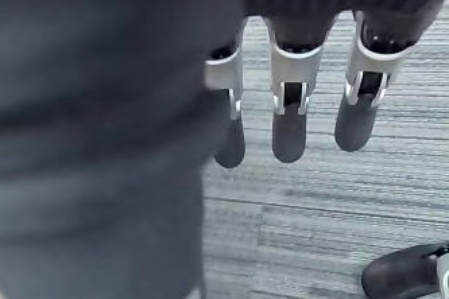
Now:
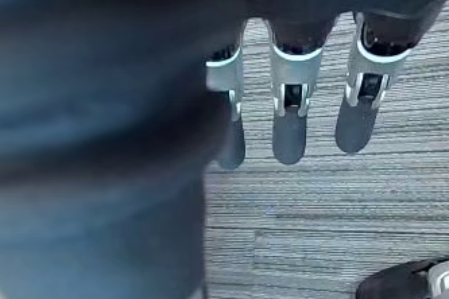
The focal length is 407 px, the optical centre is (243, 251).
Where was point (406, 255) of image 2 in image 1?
[416, 241]
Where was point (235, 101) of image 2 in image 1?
on the gripper
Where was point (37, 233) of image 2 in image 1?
on the gripper
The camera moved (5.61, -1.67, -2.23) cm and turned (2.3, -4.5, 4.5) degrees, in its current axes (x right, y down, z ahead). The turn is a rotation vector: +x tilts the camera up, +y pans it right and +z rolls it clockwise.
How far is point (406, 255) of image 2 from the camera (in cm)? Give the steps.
Match in image 1: (416, 241)
Lens distortion: small
Corrected for the turn = (416, 241) rotated by (-2.3, 4.5, -4.5) degrees = (454, 242)
Shift in x = 454 − 406 = 48 px
Pixels from centre = 454 − 243 = 211 px
Depth = (focal length × move right − pixels from centre × move ahead) / shift = (407 × 5.61 − 211 × (-2.23)) / 48 = (2283.27 − (-470.53)) / 48 = 2753.8 / 48 = 57.4 cm
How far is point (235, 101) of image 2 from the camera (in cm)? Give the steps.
Match in image 1: it moves with the camera, so can't triangulate
Depth ≈ 13.6 cm
